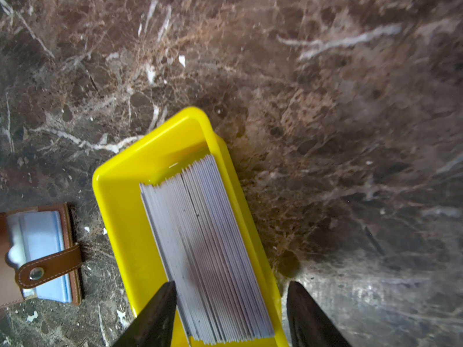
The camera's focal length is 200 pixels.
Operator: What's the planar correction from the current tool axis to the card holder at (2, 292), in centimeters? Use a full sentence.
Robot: The in-plane displacement from the gripper axis to the card holder at (2, 292) amounts to 26.8 cm to the left and 12.6 cm down.
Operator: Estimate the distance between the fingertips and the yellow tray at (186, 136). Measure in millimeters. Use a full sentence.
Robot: The gap from the gripper tips to the yellow tray at (186, 136) is around 82 mm.
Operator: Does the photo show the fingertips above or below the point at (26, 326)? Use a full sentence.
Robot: The fingertips appear above the point at (26, 326) in the photo.
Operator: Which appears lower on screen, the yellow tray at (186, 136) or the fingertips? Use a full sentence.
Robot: In the photo, the fingertips appear lower than the yellow tray at (186, 136).
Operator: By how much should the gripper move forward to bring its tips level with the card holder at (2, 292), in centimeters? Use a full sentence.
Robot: Projected onto the approach axis, the distance from the fingertips to the card holder at (2, 292) comes to 9.2 cm.
